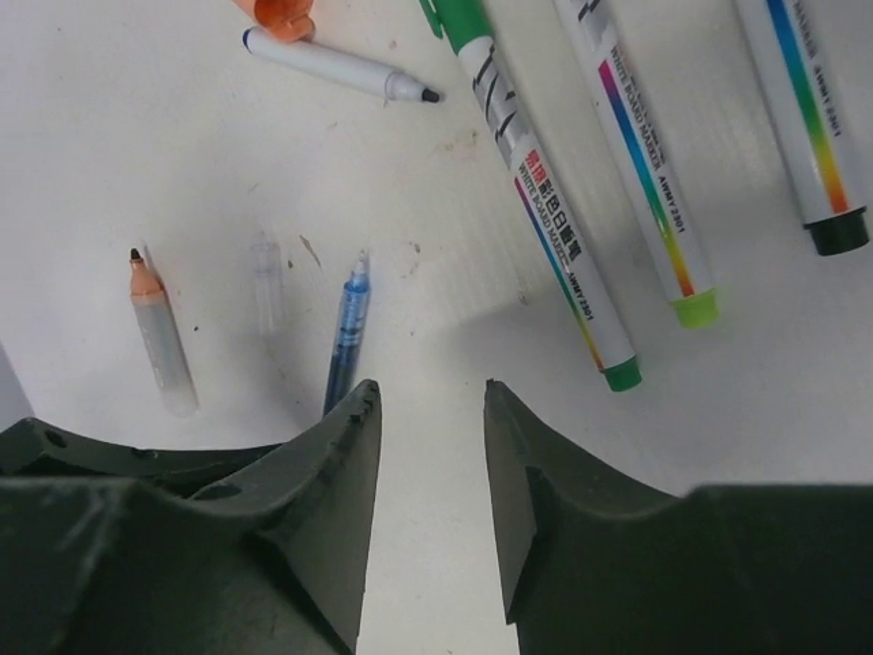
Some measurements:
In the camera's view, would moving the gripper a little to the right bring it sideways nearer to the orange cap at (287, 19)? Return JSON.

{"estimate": "no"}

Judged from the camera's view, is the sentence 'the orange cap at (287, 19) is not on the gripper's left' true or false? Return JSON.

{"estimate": "false"}

